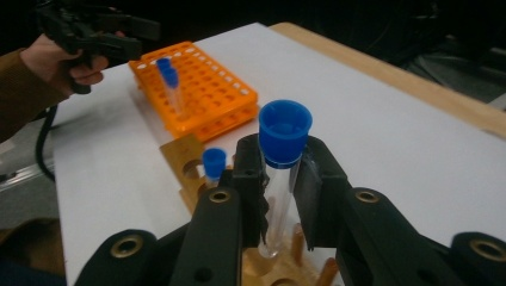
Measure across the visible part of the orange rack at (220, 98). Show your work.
Physical span ≈ 12.4 cm
Opposite edges: (154, 108), (228, 71)
Span in the image = √((228 − 154)² + (108 − 71)²) = 83 px
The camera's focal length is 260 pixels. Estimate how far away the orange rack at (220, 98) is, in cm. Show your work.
Depth = focal length × physical span ÷ span in the image = 260 × 12.4 ÷ 83 = 38.8 cm
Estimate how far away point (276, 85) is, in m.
0.46
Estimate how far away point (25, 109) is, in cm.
34.1
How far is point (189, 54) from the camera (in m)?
0.46
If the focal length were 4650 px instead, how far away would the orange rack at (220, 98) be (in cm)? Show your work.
Depth = focal length × physical span ÷ span in the image = 4650 × 12.4 ÷ 83 = 694.7 cm
